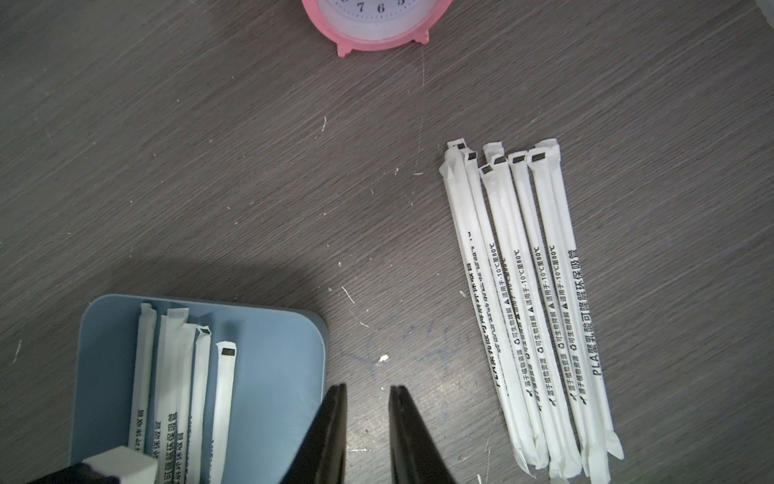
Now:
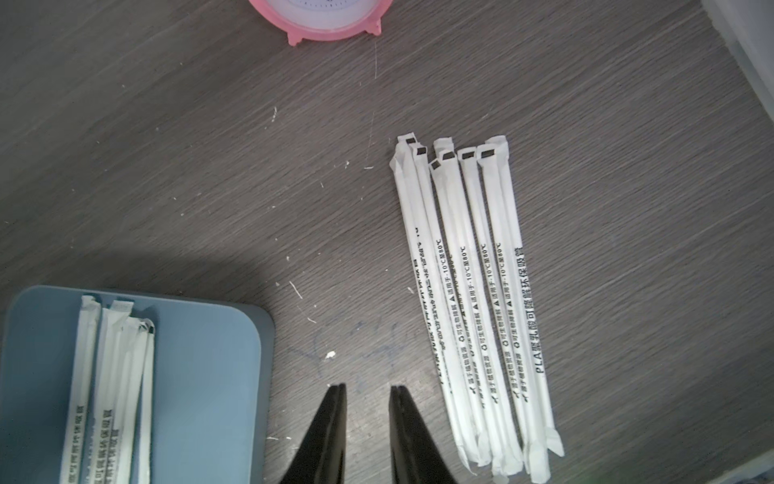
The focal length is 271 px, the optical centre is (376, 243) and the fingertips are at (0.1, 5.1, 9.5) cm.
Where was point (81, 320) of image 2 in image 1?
[140, 327]
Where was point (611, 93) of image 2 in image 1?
[663, 93]
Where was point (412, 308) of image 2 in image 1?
[464, 311]
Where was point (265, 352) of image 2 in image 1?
[325, 356]
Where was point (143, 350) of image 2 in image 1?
[206, 355]
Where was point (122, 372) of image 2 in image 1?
[182, 376]
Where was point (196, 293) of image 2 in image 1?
[250, 299]
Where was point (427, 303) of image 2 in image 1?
[482, 307]
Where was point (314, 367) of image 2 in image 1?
[368, 370]
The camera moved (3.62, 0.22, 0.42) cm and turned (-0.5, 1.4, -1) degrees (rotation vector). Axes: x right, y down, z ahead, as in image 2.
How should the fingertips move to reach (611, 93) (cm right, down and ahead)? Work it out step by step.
Match in image 1: (663, 93)
Lens distortion: small
Without the rotation = (663, 93) rotated by (0.5, -1.4, 1) degrees = (653, 99)
Shift in x = 653 - 611 = 42 px
Pixels from centre = 653 - 376 = 277 px
Depth = (focal length * move right - pixels from centre * move ahead) / shift = (271 * 3.62 - 277 * 0.42) / 42 = (981.02 - 116.34) / 42 = 864.68 / 42 = 20.6 cm
Right of the camera: about 18.0 cm
Down from the camera: about -10.7 cm
Offset = (right, down, depth) - fingertips = (18.0, -10.7, 20.6) - (0.1, 5.1, 9.5) = (17.9, -15.8, 11.1) cm
Between the fingers? no
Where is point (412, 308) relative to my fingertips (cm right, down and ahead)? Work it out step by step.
Match in image 1: (464, 311)
Lens distortion: small
Without the rotation = (464, 311) rotated by (0.5, -1.4, 1) degrees = (455, 309)
Shift in x = 455 - 412 = 43 px
Pixels from centre = 455 - 376 = 79 px
Depth = (focal length * move right - pixels from centre * move ahead) / shift = (271 * 3.62 - 79 * 0.42) / 43 = (981.02 - 33.18) / 43 = 947.84 / 43 = 22.0 cm
Right of the camera: about 2.9 cm
Down from the camera: about 4.9 cm
Offset = (right, down, depth) - fingertips = (2.9, 4.9, 22.0) - (0.1, 5.1, 9.5) = (2.8, -0.2, 12.5) cm
Between the fingers? no
